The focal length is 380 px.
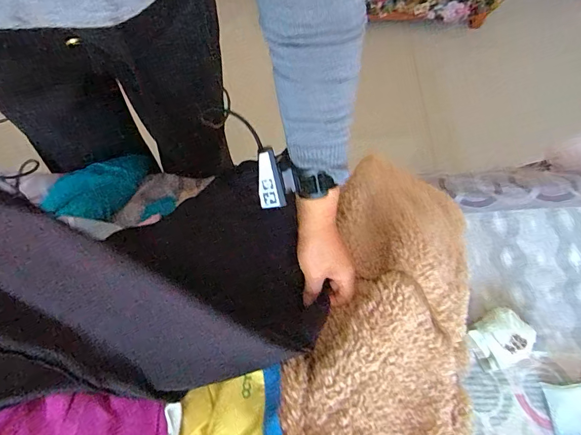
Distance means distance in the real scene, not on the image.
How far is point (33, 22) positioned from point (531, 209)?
27.93 inches

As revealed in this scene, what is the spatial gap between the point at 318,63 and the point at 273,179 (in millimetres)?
135

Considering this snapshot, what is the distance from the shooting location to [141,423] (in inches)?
15.68

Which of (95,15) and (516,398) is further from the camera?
(516,398)

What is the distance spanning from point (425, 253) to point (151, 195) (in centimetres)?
47.3

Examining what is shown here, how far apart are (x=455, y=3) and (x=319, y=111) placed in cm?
137.4

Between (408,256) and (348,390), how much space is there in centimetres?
17.0

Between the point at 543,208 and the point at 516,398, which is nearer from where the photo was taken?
the point at 516,398

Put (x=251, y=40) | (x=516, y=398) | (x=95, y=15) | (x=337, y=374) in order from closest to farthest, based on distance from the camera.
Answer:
(x=95, y=15) < (x=337, y=374) < (x=516, y=398) < (x=251, y=40)

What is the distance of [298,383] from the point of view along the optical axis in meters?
0.415

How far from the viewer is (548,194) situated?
652mm

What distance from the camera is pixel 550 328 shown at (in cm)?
60.0

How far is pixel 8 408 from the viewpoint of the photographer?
1.343 feet

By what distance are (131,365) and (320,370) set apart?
7.77 inches

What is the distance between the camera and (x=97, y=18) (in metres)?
0.216

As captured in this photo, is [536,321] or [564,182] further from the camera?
[564,182]

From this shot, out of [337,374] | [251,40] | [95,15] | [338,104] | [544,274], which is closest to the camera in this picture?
[95,15]

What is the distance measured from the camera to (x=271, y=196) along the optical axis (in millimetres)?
441

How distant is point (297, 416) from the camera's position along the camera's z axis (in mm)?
398

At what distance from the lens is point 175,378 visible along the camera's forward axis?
1.317ft

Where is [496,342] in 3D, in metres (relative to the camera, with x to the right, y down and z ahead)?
(0.297, 0.181, 0.564)

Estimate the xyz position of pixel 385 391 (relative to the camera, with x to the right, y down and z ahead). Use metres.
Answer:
(0.102, 0.186, 0.414)

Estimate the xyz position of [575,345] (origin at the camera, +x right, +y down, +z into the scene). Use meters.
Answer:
(0.426, 0.192, 0.587)
